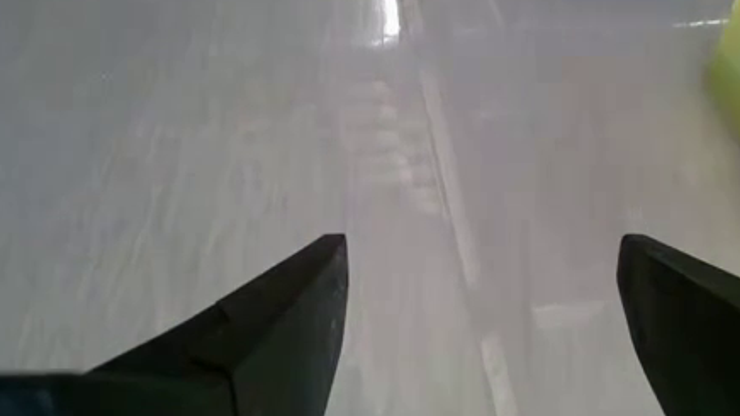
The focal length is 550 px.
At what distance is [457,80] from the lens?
0.324 m

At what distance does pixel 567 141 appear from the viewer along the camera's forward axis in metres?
0.302

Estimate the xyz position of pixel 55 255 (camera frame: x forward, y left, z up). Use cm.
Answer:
(26.5, 14.1, -2.1)

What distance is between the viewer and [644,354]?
93 millimetres

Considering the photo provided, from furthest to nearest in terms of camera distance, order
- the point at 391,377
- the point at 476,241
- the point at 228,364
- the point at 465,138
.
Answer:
the point at 465,138 > the point at 476,241 > the point at 391,377 > the point at 228,364

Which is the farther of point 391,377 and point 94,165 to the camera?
point 94,165

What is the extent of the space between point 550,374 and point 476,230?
0.246ft

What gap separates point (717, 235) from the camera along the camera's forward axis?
0.272m

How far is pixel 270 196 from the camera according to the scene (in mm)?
282

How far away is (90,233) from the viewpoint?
0.271 metres

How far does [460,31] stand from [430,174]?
0.114 m

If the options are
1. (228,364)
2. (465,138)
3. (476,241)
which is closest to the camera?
(228,364)

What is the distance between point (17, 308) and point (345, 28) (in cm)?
22.6

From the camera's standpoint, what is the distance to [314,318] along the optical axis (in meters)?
0.087

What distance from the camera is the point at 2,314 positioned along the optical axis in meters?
0.251

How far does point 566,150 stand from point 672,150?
64 mm

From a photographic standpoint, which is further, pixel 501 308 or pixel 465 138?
pixel 465 138

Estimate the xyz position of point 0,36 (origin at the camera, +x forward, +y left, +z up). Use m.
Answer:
(0.335, 0.214, 0.101)

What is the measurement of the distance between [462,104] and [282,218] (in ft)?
0.400

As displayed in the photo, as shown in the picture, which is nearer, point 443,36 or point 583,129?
point 583,129

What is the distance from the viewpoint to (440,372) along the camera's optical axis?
239mm

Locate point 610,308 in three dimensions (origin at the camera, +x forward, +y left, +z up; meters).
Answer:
(0.252, -0.113, -0.047)

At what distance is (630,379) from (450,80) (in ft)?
0.612
